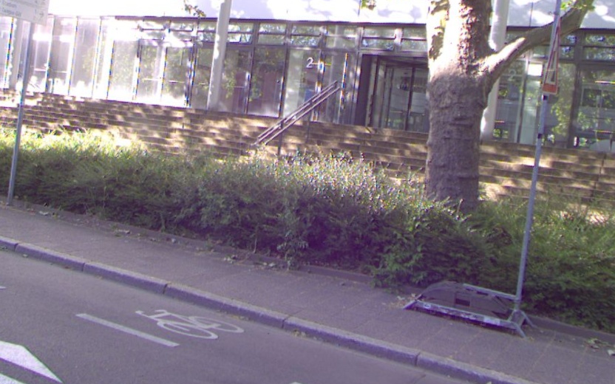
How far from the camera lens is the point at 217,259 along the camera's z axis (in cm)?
907

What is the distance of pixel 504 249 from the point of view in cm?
864

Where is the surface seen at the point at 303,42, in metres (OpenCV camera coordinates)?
(-0.16, -4.84, 24.41)

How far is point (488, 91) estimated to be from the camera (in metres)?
8.88

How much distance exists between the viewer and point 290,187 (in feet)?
30.6

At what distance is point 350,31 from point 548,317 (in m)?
16.6

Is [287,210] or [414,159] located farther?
[414,159]

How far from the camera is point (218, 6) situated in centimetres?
2465

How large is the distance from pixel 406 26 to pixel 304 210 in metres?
14.3

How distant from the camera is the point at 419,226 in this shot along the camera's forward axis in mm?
8419

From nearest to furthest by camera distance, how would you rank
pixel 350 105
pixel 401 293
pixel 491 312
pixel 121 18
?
pixel 491 312 → pixel 401 293 → pixel 350 105 → pixel 121 18

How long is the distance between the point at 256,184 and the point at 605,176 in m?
8.26

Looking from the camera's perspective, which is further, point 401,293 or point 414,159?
point 414,159

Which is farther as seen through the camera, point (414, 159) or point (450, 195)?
point (414, 159)

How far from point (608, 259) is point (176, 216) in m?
5.22

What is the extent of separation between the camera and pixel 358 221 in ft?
28.4

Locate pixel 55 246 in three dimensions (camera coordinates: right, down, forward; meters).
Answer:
(-3.04, 0.64, 8.60)

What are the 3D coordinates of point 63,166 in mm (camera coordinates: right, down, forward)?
(-3908, -386, 11332)

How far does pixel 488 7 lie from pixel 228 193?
154 inches

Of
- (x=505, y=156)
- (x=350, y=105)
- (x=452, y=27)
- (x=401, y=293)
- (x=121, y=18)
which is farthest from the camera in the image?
(x=121, y=18)

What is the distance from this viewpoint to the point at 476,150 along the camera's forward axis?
29.2ft

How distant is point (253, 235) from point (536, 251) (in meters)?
3.31

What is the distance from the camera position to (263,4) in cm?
2387
